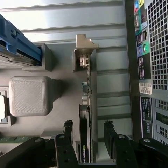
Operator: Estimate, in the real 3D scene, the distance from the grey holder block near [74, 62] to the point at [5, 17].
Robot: 15.6 centimetres
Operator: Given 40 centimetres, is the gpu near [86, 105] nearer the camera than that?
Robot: Yes
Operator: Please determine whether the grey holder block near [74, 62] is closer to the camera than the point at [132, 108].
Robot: Yes
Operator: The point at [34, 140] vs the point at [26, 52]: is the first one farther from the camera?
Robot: No
